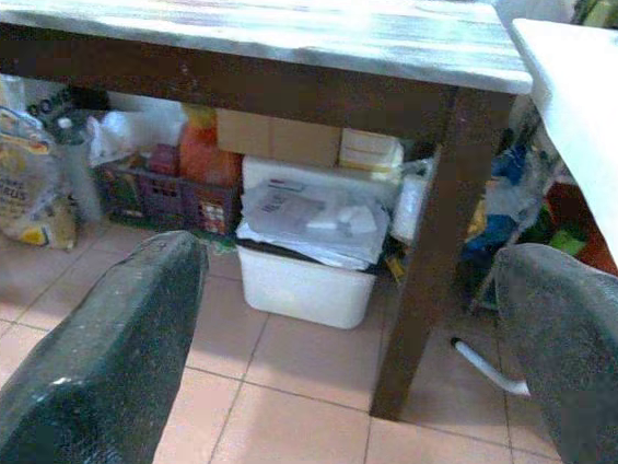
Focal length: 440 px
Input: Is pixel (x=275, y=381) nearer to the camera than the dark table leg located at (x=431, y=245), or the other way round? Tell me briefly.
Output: Looks like the dark table leg located at (x=431, y=245).
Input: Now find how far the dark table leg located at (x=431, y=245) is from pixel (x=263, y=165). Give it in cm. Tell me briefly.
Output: Looks like 58.0 cm.
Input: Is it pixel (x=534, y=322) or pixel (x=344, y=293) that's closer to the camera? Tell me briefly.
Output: Pixel (x=534, y=322), I think.
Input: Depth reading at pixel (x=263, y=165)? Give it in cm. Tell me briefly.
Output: It's about 106.9 cm away.
